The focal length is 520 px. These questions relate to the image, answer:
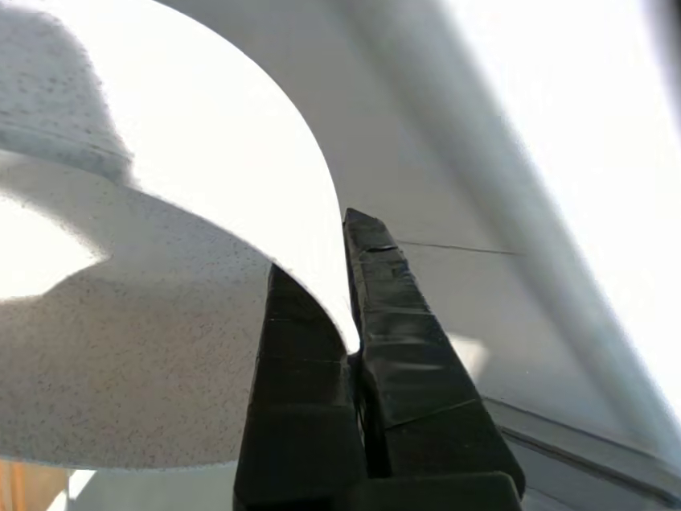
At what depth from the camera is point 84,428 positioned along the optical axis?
0.563 ft

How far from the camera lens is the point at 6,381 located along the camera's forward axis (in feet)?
0.541

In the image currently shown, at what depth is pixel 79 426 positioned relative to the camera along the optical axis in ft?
0.562

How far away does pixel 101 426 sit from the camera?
173 mm

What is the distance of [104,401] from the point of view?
0.582ft

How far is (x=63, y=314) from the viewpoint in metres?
0.181

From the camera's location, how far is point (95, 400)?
6.94 inches

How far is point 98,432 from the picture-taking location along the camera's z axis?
172 mm

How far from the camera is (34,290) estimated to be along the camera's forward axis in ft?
0.579
